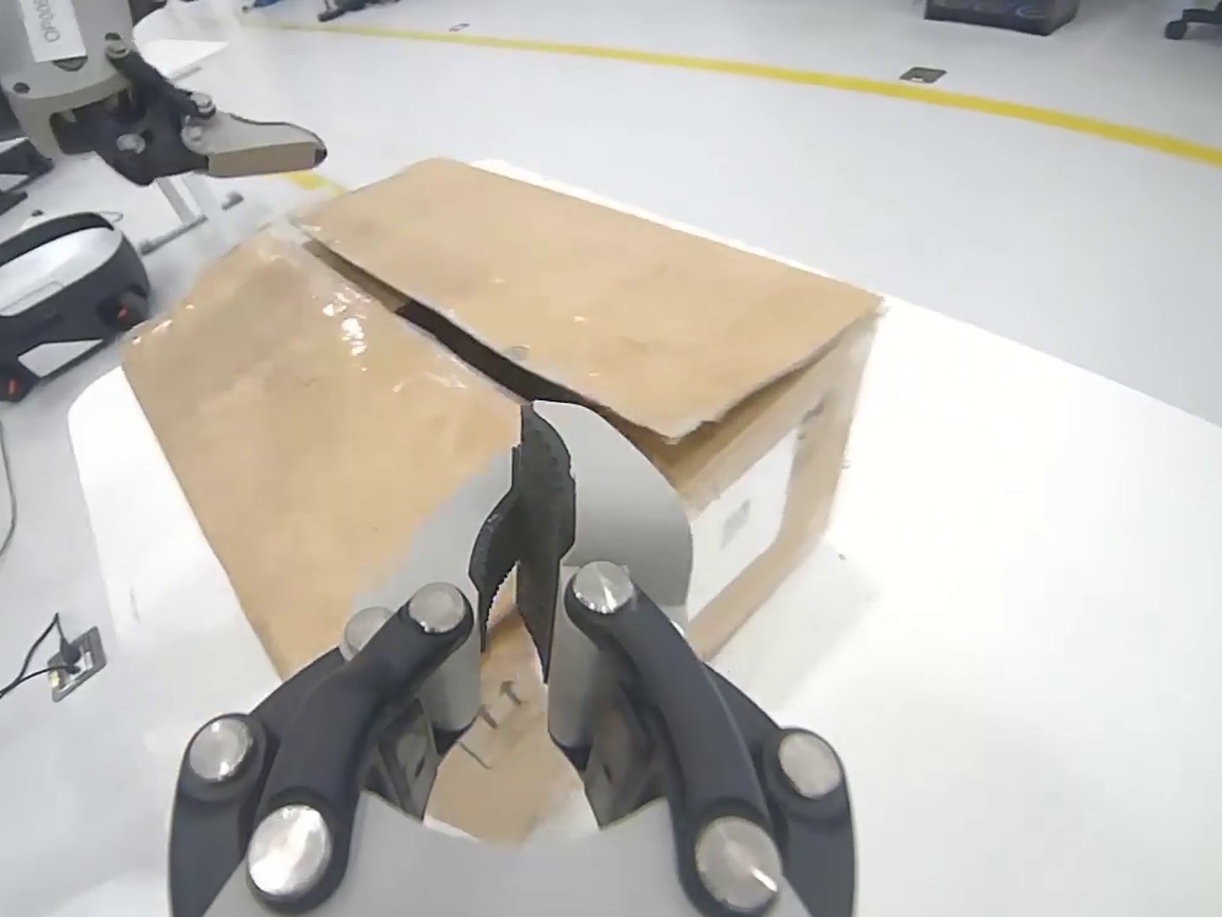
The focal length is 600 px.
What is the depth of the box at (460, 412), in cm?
26.6
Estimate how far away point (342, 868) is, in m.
0.057
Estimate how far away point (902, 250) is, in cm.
135.8
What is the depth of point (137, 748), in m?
1.008
